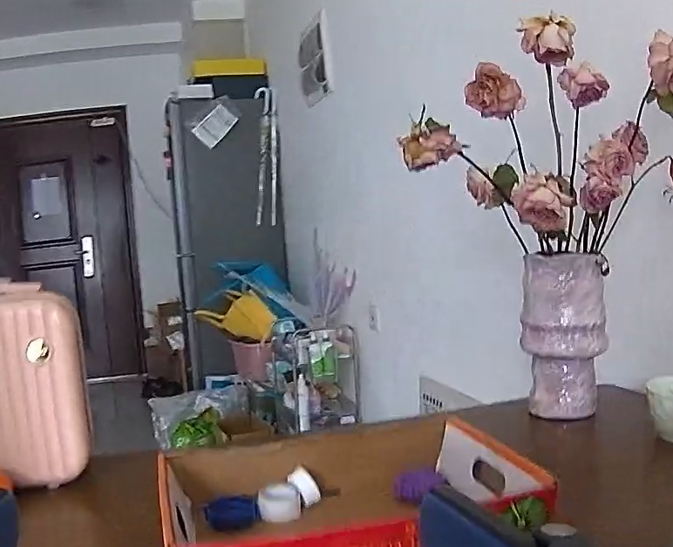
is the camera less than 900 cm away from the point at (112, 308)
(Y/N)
Y
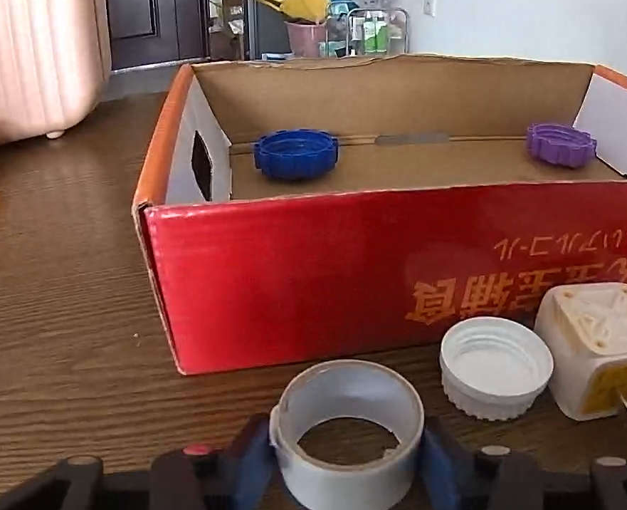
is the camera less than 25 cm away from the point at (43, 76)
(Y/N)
N
